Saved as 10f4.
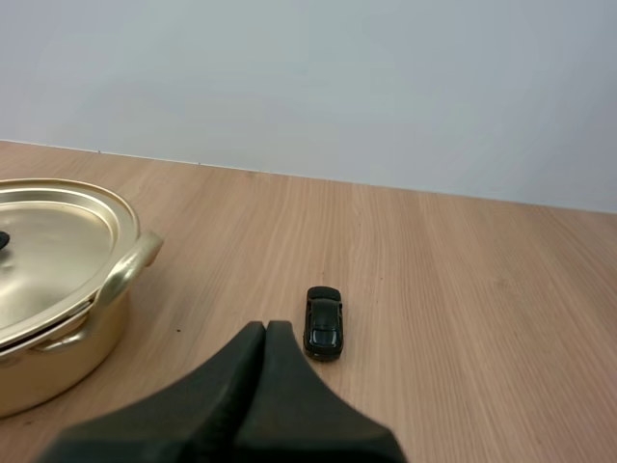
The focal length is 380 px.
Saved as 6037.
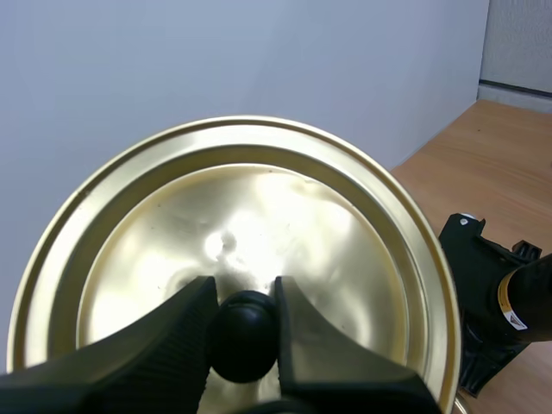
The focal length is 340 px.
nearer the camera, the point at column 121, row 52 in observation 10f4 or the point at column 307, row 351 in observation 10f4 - The point at column 307, row 351 in observation 10f4.
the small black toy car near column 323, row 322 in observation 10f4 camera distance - 0.26 metres.
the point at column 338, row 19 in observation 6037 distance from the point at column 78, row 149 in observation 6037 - 0.32 metres.
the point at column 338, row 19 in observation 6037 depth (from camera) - 0.40 metres.
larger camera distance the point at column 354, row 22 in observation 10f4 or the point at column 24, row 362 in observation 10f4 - The point at column 354, row 22 in observation 10f4.
